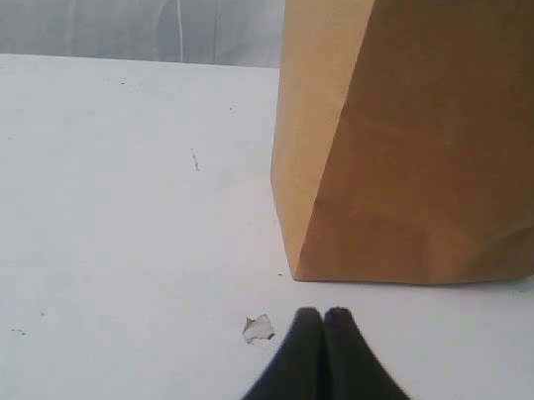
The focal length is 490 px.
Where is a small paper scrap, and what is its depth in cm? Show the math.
Position in the image: (259, 328)
Endpoints: (242, 332), (272, 325)
Size in the image = √((272 - 242)² + (332 - 325)²) = 31 px
Real size ≈ 2.1 cm
Distance = focal length × real size / size in the image = 490 × 2.1 / 31 = 33.2 cm
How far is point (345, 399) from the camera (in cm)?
7.9
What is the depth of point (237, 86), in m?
0.691
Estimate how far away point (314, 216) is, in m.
0.342
